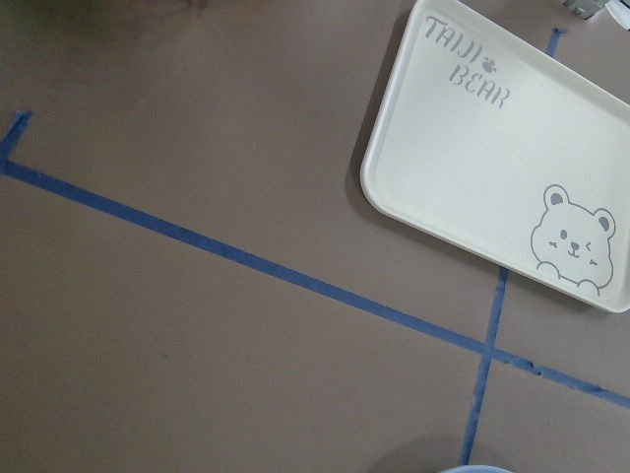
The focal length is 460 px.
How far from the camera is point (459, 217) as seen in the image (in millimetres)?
405

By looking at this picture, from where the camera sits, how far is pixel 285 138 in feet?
1.203

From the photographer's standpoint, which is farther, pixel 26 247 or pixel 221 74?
pixel 221 74

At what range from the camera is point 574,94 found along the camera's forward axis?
1.543ft

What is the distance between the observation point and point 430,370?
0.378 meters

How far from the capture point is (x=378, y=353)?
1.199 feet

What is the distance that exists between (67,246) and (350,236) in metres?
0.206

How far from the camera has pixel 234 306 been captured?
0.336 m

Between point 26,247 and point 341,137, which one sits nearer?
point 26,247

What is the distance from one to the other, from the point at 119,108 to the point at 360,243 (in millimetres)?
208

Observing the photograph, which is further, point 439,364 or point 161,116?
point 439,364

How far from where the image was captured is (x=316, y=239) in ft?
1.189

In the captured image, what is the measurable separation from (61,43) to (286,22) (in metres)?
0.172

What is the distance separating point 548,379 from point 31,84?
1.574ft

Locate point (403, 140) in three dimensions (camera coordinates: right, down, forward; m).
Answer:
(0.076, -0.086, 0.399)

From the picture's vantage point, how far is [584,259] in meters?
0.444

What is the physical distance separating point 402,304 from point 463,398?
0.096 meters

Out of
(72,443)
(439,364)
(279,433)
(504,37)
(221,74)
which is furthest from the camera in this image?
(504,37)

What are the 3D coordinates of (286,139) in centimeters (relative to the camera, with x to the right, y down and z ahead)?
(-2.3, -8.0, 36.7)

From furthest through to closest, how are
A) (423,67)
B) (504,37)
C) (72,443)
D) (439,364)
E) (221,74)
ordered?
(504,37) > (423,67) > (439,364) > (221,74) > (72,443)

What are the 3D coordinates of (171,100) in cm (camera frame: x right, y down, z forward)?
(-10.8, -10.4, 34.3)

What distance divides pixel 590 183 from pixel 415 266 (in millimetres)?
220

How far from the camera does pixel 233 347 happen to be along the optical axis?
331 millimetres
